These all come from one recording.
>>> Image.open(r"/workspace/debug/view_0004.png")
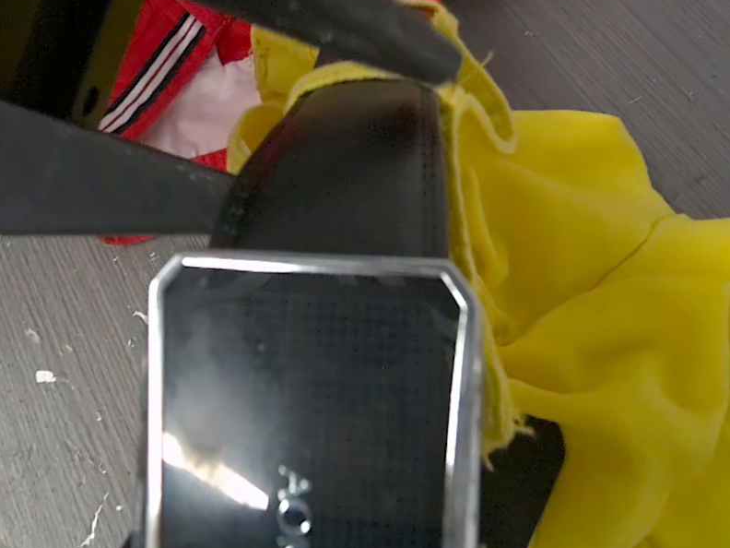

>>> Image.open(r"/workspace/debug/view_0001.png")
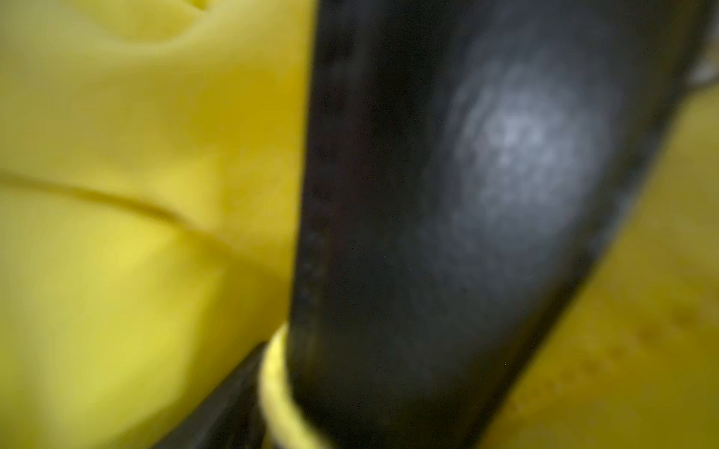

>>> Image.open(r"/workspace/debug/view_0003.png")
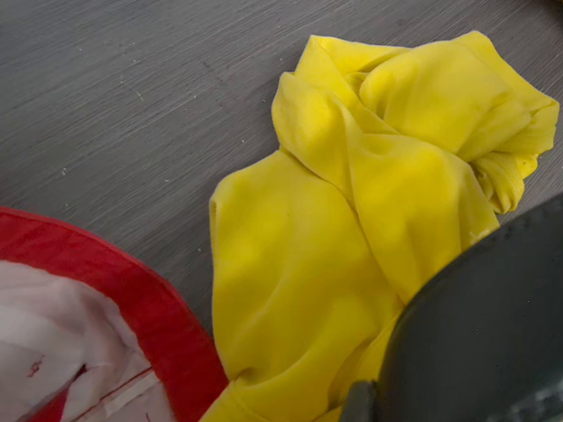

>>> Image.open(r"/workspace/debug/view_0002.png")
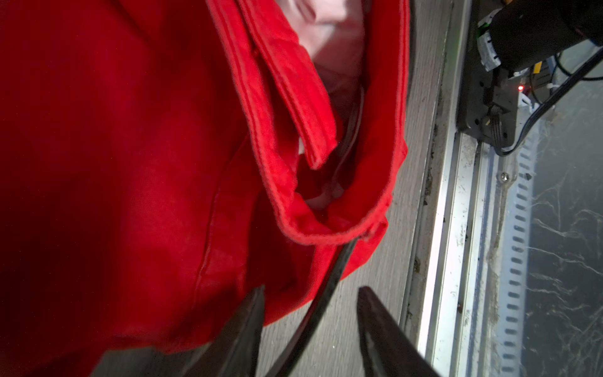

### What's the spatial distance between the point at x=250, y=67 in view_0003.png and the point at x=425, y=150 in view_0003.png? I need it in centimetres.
I'd say 22.1 centimetres.

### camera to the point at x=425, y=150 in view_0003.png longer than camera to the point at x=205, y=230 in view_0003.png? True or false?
false

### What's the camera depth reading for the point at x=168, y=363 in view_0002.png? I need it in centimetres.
Looks like 13.5 centimetres.

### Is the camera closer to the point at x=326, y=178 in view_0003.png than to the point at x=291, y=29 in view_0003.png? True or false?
true

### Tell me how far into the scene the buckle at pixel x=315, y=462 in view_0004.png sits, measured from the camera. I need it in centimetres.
7.1 centimetres.

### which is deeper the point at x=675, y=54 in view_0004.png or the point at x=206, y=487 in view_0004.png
Looks like the point at x=675, y=54 in view_0004.png.

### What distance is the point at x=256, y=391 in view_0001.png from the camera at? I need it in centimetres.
The point at x=256, y=391 in view_0001.png sits about 8.4 centimetres away.

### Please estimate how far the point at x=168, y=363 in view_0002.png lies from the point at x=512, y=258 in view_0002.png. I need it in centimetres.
Straight line: 32.2 centimetres.

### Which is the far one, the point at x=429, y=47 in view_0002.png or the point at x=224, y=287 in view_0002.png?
The point at x=429, y=47 in view_0002.png is the more distant one.

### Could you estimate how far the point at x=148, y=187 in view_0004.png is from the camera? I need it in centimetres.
10.4 centimetres from the camera.

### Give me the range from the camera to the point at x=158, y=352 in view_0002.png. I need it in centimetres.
About 13.4 centimetres from the camera.

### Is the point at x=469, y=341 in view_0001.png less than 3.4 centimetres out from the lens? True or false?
false

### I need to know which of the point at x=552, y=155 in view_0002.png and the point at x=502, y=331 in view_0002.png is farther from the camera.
Farther: the point at x=552, y=155 in view_0002.png

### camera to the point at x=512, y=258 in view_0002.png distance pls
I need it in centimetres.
22.4 centimetres from the camera.

